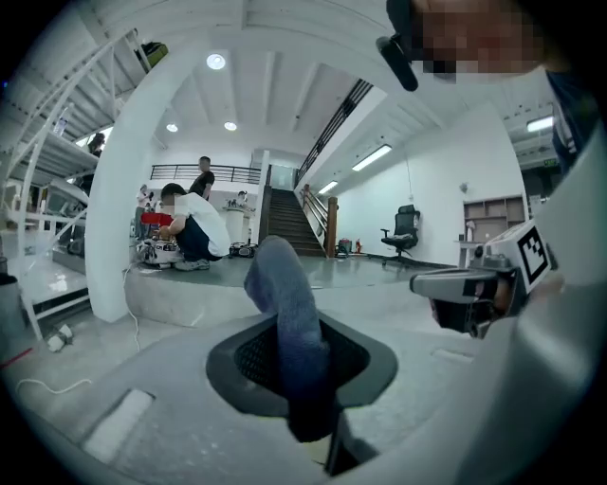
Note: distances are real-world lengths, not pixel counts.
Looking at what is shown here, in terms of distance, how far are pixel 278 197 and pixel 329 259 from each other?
3.78m

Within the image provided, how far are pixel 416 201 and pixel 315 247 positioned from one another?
2286 millimetres

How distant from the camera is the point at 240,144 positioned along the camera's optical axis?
19.794 feet

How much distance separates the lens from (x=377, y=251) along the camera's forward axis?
3195 millimetres

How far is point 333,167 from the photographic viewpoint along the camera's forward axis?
3754 mm

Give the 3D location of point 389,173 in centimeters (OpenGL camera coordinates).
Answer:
(205.6, 157.2, -288.5)

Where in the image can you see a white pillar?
(122, 218)

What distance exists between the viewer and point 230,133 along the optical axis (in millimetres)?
5691

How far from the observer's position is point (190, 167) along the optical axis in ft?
17.70

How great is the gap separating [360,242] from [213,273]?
3691mm

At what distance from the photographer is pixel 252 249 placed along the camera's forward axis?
2018 mm

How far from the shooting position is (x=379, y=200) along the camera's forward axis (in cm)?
321.4

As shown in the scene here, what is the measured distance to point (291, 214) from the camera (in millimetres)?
4417

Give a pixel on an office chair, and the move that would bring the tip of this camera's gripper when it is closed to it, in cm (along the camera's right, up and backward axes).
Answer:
[406,228], offset (190.0, 26.7, -216.3)

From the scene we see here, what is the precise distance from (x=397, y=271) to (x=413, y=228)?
97.4 cm

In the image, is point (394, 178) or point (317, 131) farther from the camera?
point (317, 131)

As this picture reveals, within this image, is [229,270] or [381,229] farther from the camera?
[381,229]

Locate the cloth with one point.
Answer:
[288, 322]

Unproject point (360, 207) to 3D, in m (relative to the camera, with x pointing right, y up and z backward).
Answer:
(1.709, 0.945, -3.918)

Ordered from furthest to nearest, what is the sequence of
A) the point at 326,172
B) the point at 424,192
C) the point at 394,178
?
the point at 326,172, the point at 394,178, the point at 424,192
